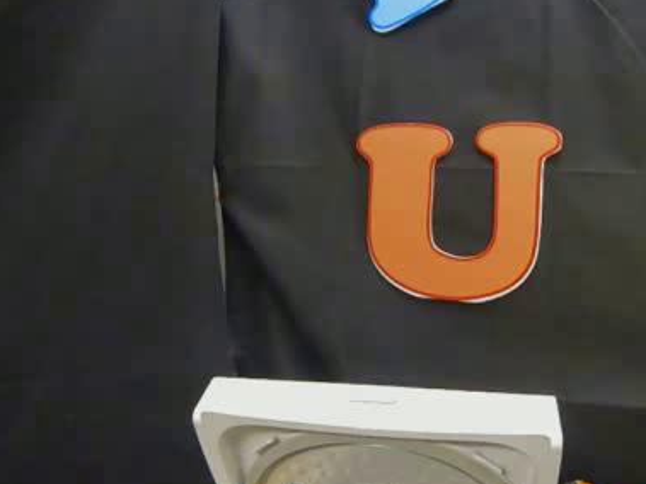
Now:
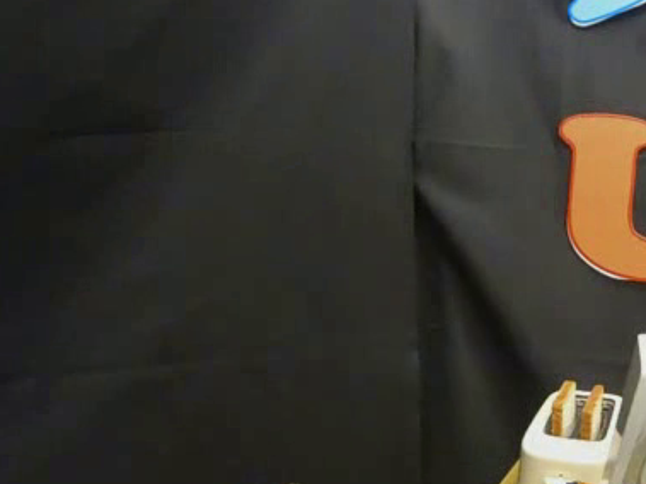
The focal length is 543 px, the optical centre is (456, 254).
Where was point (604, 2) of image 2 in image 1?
[404, 4]
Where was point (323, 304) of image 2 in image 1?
[132, 327]
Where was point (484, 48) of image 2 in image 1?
[288, 65]
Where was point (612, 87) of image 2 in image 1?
[413, 94]
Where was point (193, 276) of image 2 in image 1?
[4, 304]
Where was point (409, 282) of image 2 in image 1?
[228, 303]
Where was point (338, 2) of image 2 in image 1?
[137, 36]
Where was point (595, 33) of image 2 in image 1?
[396, 37]
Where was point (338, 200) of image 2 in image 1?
[140, 227]
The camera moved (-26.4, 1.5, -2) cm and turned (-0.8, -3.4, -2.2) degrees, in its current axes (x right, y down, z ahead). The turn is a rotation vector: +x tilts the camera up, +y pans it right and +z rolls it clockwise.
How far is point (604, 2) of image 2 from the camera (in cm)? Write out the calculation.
Same point in image 1: (404, 4)
Lens distortion: too large to triangulate
Depth by eye ~ 78.9 cm
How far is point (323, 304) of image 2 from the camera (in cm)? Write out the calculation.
Same point in image 1: (132, 327)
Lens distortion: too large to triangulate
Depth by eye ~ 77.3 cm
